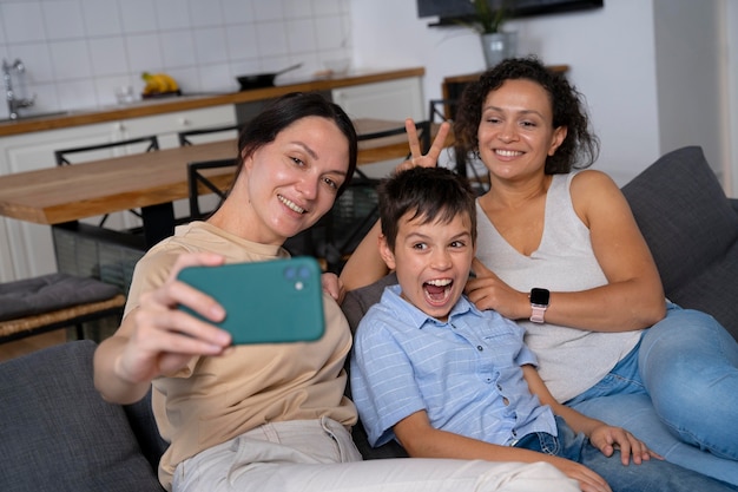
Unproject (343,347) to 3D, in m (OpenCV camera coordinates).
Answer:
(-0.05, 0.19, 1.78)

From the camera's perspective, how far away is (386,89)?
566 cm

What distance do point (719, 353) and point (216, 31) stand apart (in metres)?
4.44

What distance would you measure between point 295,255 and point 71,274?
1052mm

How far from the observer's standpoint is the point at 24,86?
16.6 ft

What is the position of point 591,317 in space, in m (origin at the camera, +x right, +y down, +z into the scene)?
(0.46, 0.15, 1.99)

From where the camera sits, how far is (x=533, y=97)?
85.4 inches

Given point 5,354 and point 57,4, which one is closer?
point 5,354

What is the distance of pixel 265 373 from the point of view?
1.57 m

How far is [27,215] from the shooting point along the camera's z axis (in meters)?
2.95

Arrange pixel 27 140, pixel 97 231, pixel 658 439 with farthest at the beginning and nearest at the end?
1. pixel 27 140
2. pixel 97 231
3. pixel 658 439

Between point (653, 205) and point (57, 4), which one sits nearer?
point (653, 205)

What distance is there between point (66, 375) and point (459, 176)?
83cm

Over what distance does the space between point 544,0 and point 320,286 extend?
13.2 ft

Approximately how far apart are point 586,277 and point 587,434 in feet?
1.23

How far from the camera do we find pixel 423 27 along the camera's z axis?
224 inches

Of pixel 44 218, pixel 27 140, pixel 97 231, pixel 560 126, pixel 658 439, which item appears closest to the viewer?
pixel 658 439

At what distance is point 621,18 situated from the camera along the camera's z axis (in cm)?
445

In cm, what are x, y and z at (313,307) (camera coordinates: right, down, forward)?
(-6, 6, 101)

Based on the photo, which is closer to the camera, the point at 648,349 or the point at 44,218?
the point at 648,349

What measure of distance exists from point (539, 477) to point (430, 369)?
1.56 feet

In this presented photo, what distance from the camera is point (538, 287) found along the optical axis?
209 centimetres

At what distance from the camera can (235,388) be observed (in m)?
1.56
